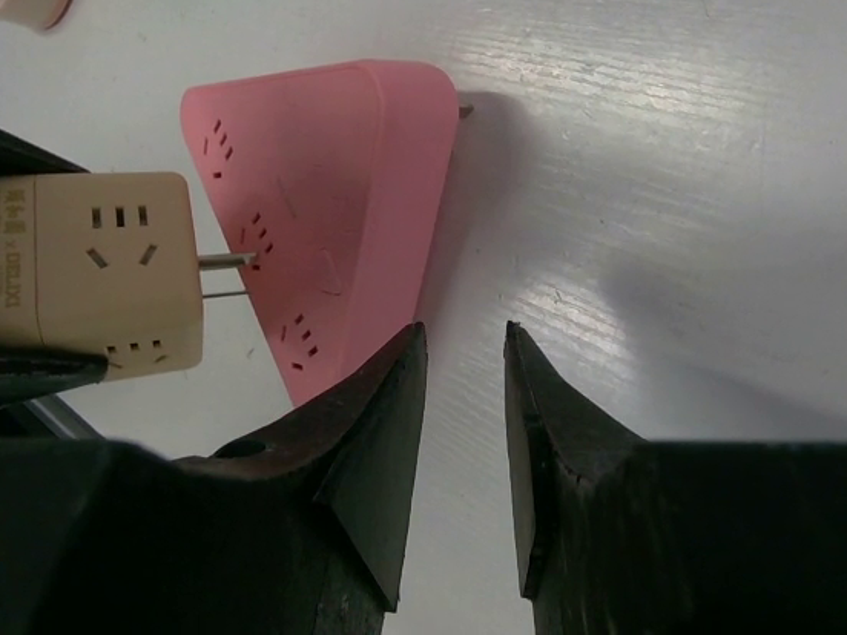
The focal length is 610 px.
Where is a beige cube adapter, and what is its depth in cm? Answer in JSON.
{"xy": [97, 267], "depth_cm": 17.8}
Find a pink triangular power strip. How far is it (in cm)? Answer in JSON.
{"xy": [327, 204], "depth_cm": 19.5}
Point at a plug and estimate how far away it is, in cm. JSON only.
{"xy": [128, 259], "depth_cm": 18.3}
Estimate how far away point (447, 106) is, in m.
0.182
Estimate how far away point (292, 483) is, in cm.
5.4
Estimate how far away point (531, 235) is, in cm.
20.0
